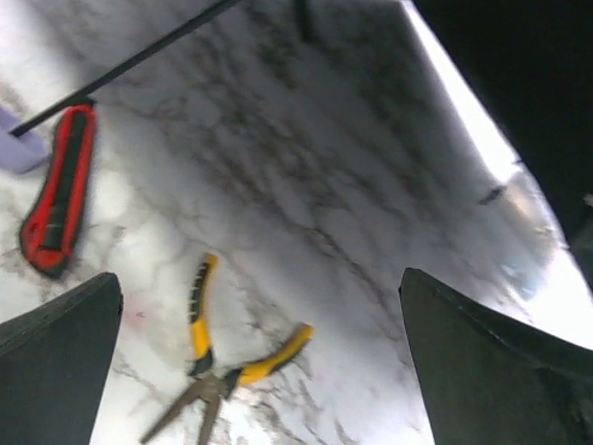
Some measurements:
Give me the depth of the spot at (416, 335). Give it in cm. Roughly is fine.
About 13 cm from the camera.
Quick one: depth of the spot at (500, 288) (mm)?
It's 588 mm away.
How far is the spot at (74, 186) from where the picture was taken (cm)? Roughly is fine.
The depth is 36 cm.
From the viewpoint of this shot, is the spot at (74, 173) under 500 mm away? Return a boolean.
true
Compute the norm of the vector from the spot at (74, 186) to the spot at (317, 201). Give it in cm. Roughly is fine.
Around 24 cm, point to point.
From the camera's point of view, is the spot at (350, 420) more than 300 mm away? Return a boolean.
true
